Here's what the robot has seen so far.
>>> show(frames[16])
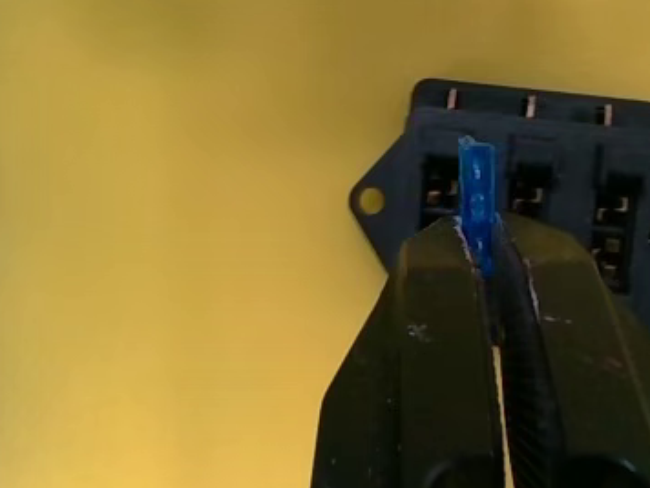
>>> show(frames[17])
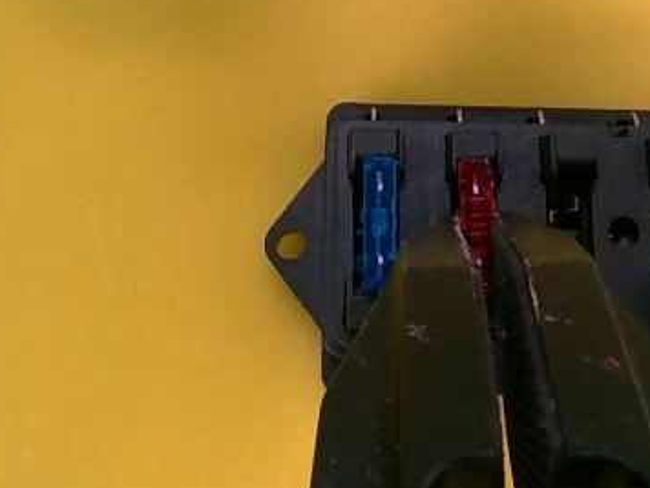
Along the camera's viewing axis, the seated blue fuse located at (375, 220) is 11.2 cm out.
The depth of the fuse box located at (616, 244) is 11.4 cm.
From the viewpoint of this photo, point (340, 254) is 11.6 cm away.
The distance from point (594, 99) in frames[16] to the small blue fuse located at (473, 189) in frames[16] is 4.4 cm.
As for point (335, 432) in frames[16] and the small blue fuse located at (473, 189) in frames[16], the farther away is the small blue fuse located at (473, 189) in frames[16].
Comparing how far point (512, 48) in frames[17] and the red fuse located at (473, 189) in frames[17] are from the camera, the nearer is the red fuse located at (473, 189) in frames[17].
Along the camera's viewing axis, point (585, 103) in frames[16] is 12.8 cm out.
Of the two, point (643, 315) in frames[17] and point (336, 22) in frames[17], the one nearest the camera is point (643, 315) in frames[17].
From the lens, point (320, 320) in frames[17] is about 12.5 cm away.
